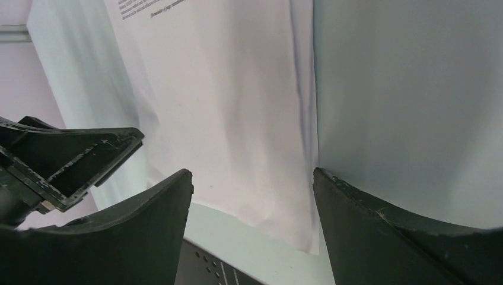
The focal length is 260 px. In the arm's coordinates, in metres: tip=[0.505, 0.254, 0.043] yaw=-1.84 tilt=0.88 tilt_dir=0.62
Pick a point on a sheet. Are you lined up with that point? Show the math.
Sheet: pixel (224, 101)
Where the gripper would land, going straight down: (279, 159)
Error right in the image ≈ -0.050 m
Error up in the image ≈ 0.031 m
Image right, in the arm's axes = (cos(yaw), sin(yaw)) = (cos(-1.84), sin(-1.84)) = (-0.266, -0.964)
Image up, in the arm's axes = (-sin(yaw), cos(yaw)) = (0.964, -0.266)
Move = error right × image right + error up × image up = -0.050 × (-0.266, -0.964) + 0.031 × (0.964, -0.266) = (0.043, 0.040) m
New position = tip + move = (0.505, 0.254) + (0.043, 0.040) = (0.548, 0.294) m
Distance to move = √(0.043² + 0.040²) = 0.059 m
Lined up (within 0.02 m)? 0.059 ≥ 0.02, so no
